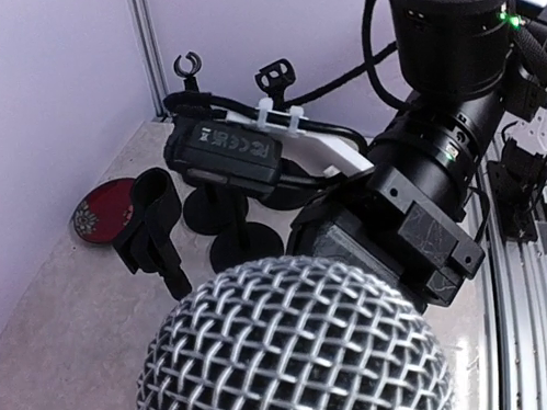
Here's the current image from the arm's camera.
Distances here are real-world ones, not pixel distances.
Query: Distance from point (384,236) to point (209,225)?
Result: About 19.2 inches.
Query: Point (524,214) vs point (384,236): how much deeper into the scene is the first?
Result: About 16.3 inches.
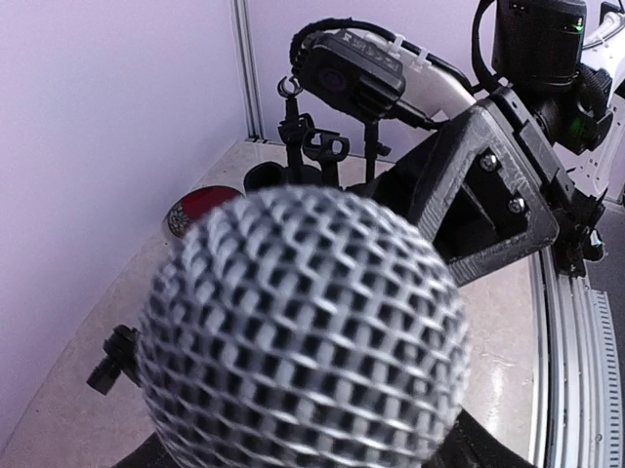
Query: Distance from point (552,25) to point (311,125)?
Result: About 15.2 inches.
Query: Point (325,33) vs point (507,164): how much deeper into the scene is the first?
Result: About 1.2 inches.
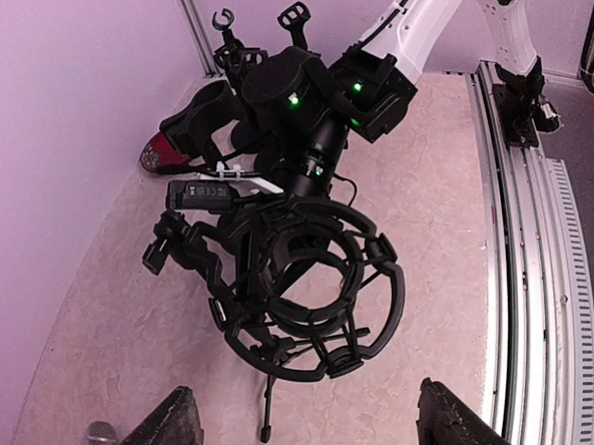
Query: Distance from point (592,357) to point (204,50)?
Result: About 43.1 inches.
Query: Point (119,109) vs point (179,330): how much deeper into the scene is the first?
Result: About 6.9 inches.
